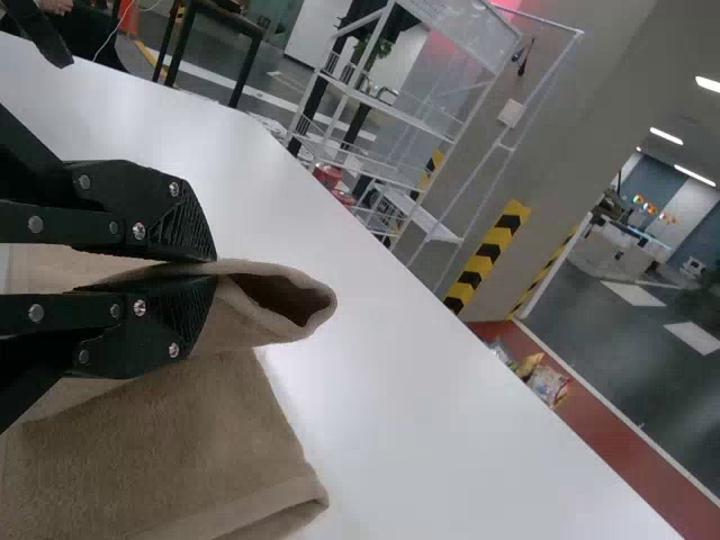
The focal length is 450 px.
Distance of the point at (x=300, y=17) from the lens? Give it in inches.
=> 304.5 inches.
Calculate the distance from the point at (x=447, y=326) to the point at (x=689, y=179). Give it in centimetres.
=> 877.6 centimetres.
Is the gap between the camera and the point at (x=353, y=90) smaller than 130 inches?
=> Yes.
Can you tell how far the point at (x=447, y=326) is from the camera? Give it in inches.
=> 24.2 inches.
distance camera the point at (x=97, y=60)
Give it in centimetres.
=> 210.7 centimetres.
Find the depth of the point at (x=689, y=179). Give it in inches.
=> 291.1 inches.
